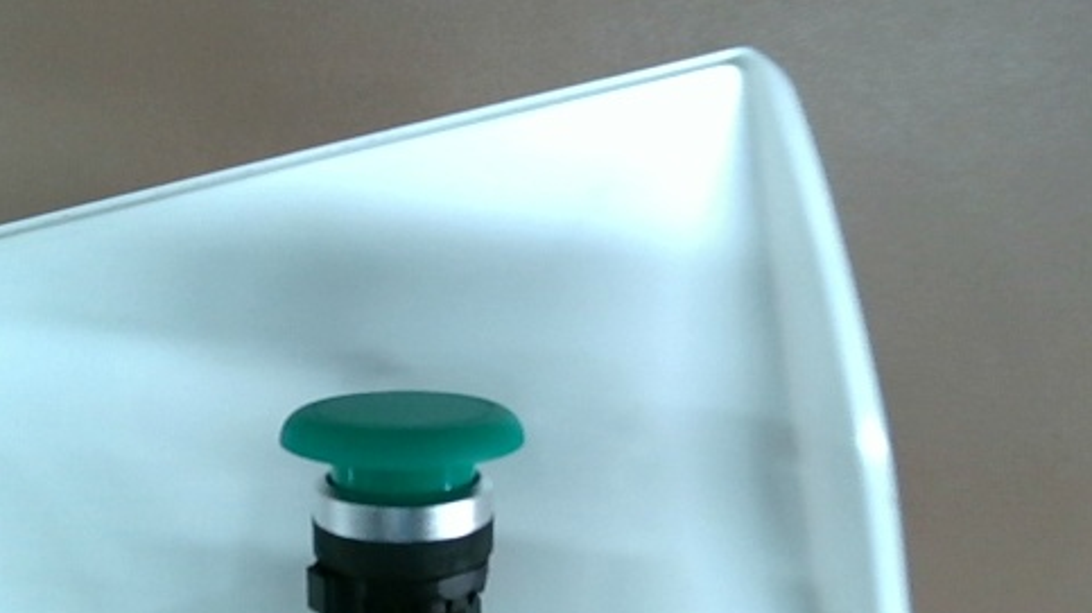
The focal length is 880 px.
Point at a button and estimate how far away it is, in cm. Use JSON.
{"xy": [403, 435], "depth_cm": 13.6}
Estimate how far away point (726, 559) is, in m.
0.266
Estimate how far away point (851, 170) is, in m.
0.268
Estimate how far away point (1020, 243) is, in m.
0.267
